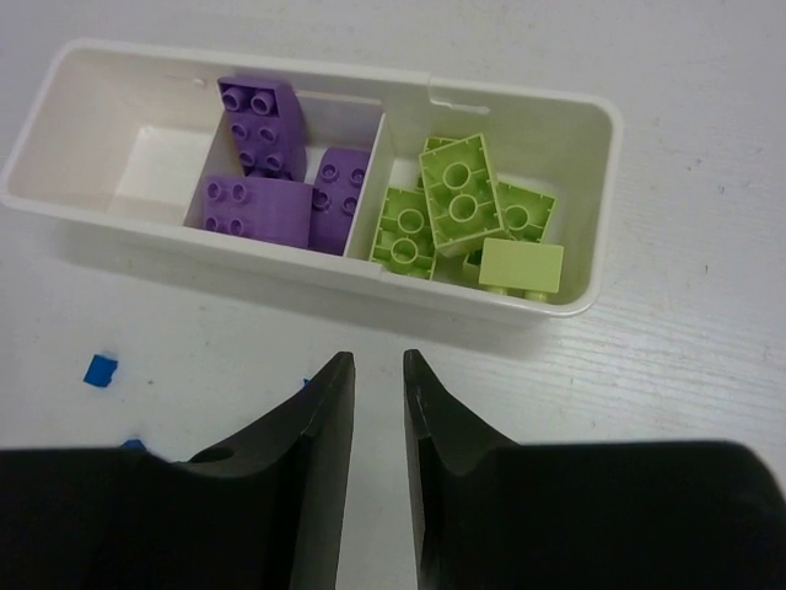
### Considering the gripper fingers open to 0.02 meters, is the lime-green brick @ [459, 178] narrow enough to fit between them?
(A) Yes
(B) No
(B) No

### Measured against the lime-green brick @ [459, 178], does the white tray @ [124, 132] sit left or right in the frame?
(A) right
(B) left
(B) left

